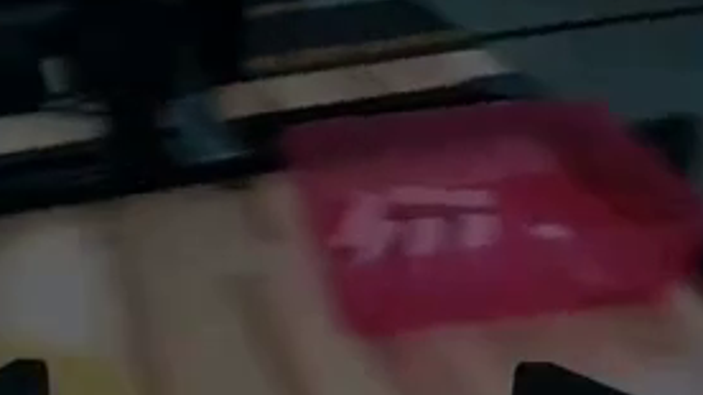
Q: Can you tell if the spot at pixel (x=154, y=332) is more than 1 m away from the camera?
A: No
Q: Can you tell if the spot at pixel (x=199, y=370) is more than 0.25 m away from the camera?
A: Yes
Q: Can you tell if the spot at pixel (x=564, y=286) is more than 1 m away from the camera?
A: No
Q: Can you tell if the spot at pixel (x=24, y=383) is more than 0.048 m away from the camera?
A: Yes
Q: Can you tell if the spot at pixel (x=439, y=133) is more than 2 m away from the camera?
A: No
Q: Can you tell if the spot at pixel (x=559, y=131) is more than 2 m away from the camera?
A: No
